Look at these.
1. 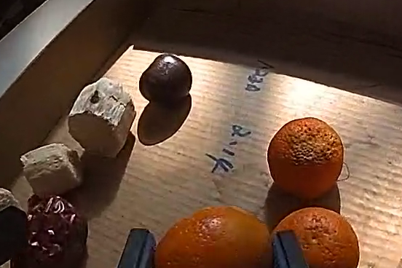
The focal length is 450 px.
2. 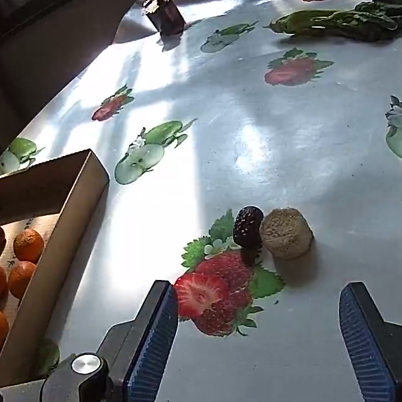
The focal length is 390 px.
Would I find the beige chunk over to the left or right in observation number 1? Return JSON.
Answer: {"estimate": "left"}
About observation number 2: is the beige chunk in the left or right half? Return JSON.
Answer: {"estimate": "right"}
